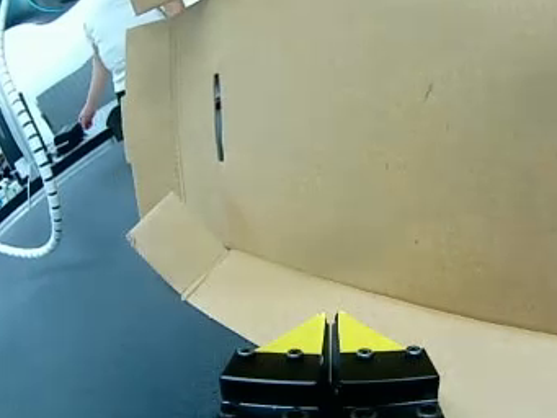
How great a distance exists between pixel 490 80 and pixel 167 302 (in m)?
0.168

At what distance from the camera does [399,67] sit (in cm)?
9.4

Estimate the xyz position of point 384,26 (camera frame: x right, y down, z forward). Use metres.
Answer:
(0.032, -0.057, 0.093)

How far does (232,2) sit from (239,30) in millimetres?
16

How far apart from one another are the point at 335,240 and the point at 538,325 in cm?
8.2

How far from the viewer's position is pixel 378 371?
2.97 inches

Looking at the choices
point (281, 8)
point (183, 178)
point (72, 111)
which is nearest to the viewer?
point (281, 8)

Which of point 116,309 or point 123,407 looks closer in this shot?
point 123,407

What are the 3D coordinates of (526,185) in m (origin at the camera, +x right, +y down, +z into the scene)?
(0.066, -0.006, 0.075)

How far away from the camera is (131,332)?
156mm

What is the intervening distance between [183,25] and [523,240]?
7.62 inches

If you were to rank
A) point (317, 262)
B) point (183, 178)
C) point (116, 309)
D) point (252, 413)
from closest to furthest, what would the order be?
1. point (252, 413)
2. point (317, 262)
3. point (116, 309)
4. point (183, 178)

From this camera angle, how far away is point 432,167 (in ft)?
0.314

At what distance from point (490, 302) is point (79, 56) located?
345.8 centimetres

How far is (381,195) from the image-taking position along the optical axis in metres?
0.112

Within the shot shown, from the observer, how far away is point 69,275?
0.234 meters

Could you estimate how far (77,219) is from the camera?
33.9 cm

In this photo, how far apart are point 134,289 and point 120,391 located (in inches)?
2.76

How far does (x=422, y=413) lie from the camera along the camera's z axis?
0.213 feet

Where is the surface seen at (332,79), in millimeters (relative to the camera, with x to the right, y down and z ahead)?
(18, -45, 113)

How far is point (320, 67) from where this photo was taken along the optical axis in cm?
11.5

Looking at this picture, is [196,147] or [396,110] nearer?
[396,110]

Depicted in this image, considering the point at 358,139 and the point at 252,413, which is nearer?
the point at 252,413
